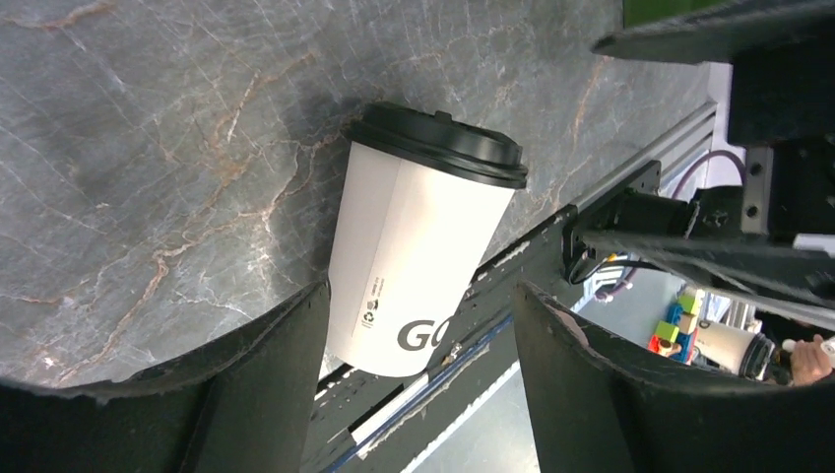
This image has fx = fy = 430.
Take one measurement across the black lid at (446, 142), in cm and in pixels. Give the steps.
Physical size ≈ 7.7 cm
Edges: (364, 115), (527, 170)
Apparent size = √((527 − 364)² + (170 − 115)²) = 172 px
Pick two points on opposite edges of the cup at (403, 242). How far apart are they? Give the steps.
Physical size ≈ 7.0 cm
Edges: (336, 231), (482, 255)
Apparent size = √((482 − 336)² + (255 − 231)²) = 148 px
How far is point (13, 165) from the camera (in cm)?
14.2
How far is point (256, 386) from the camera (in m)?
0.085
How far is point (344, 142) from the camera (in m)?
0.224
